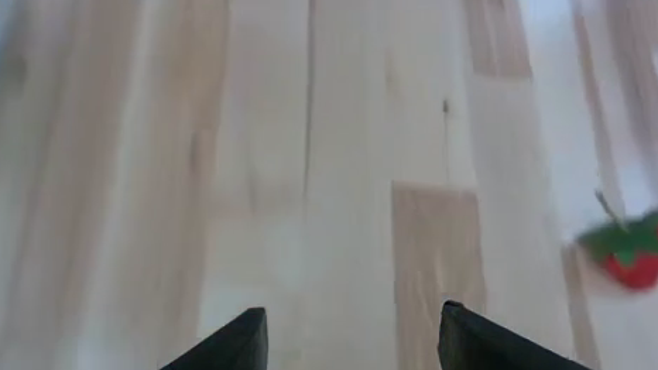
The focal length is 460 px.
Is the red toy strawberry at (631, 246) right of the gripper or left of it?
Right
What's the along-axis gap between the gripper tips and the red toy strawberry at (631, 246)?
About 4.1 in
